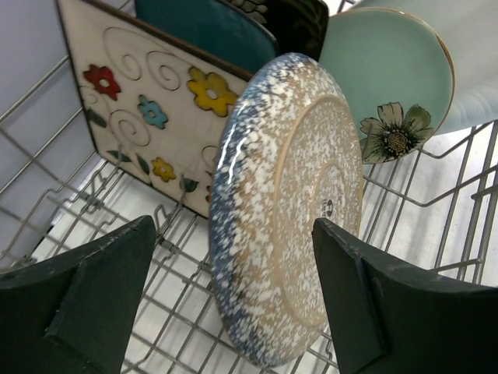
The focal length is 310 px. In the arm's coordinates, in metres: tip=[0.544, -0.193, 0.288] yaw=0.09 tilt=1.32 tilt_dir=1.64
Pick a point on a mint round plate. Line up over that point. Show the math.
Mint round plate: pixel (390, 64)
Spot straight below the gripper: (231, 241)
Error right in the picture ≈ 0.177 m
Error up in the picture ≈ 0.225 m
Picture right, in the arm's axes = (cos(yaw), sin(yaw)) = (cos(0.09), sin(0.09)) = (0.996, 0.090)
Picture up, in the arm's axes = (-sin(yaw), cos(yaw)) = (-0.090, 0.996)
Move = error right × picture right + error up × picture up = 0.177 × (0.996, 0.090) + 0.225 × (-0.090, 0.996) = (0.156, 0.240) m
New position = tip + move = (0.544, -0.193) + (0.156, 0.240) = (0.700, 0.047) m
Length of the move = √(0.156² + 0.240²) = 0.286 m
Already lined up (within 0.02 m)? 0.286 ≥ 0.02, so no
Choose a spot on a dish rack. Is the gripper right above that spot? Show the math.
Dish rack: pixel (433, 214)
Spot straight below the gripper: (231, 241)
Error right in the picture ≈ 0.302 m
Error up in the picture ≈ 0.109 m
Picture right, in the arm's axes = (cos(yaw), sin(yaw)) = (cos(0.09), sin(0.09)) = (0.996, 0.090)
Picture up, in the arm's axes = (-sin(yaw), cos(yaw)) = (-0.090, 0.996)
Move = error right × picture right + error up × picture up = 0.302 × (0.996, 0.090) + 0.109 × (-0.090, 0.996) = (0.291, 0.136) m
New position = tip + move = (0.544, -0.193) + (0.291, 0.136) = (0.835, -0.057) m
Length of the move = √(0.291² + 0.136²) = 0.321 m
Lined up (within 0.02 m)? 0.321 ≥ 0.02, so no
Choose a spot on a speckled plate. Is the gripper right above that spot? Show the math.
Speckled plate: pixel (288, 171)
Spot straight below the gripper: (231, 241)
Error right in the picture ≈ 0.039 m
Error up in the picture ≈ 0.053 m
Picture right, in the arm's axes = (cos(yaw), sin(yaw)) = (cos(0.09), sin(0.09)) = (0.996, 0.090)
Picture up, in the arm's axes = (-sin(yaw), cos(yaw)) = (-0.090, 0.996)
Move = error right × picture right + error up × picture up = 0.039 × (0.996, 0.090) + 0.053 × (-0.090, 0.996) = (0.034, 0.056) m
New position = tip + move = (0.544, -0.193) + (0.034, 0.056) = (0.578, -0.137) m
Length of the move = √(0.034² + 0.056²) = 0.066 m
Lined up (within 0.02 m)? 0.066 ≥ 0.02, so no
